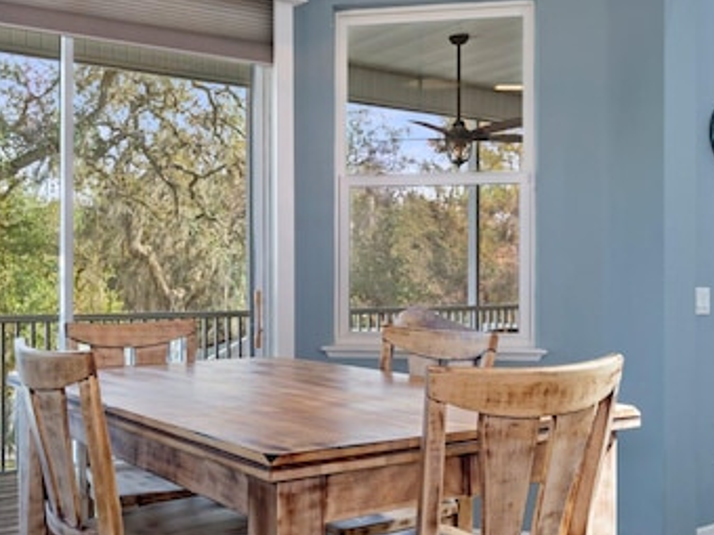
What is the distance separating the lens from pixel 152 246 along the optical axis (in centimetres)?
393

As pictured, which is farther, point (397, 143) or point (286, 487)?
point (397, 143)

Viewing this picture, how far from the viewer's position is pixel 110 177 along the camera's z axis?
3915mm

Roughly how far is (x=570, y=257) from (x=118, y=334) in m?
2.06

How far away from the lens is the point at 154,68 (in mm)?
3822

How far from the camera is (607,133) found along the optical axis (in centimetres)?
373

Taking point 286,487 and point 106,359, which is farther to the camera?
point 106,359

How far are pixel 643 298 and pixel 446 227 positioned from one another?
97cm

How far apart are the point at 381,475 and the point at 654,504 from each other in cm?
241

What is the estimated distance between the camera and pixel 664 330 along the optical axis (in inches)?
139

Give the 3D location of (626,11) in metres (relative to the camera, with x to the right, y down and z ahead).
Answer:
(1.16, -1.11, 3.68)

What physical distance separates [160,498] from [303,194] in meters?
2.03

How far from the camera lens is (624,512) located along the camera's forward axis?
3615mm

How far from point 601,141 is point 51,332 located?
338 centimetres

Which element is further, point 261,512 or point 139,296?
point 139,296

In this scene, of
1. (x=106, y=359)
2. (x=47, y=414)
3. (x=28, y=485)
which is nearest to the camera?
(x=47, y=414)

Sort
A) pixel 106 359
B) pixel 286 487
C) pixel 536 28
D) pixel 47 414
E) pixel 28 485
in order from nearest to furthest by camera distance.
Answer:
pixel 286 487
pixel 47 414
pixel 28 485
pixel 106 359
pixel 536 28

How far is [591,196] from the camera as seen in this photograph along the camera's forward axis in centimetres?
376

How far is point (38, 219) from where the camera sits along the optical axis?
4.60 meters

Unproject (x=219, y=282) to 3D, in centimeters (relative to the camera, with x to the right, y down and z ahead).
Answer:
(-68, 7, 397)

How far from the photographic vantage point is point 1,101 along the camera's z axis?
464cm

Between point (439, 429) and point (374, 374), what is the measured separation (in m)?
1.18

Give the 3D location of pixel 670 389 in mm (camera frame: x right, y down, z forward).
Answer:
(1312, 515, 3543)
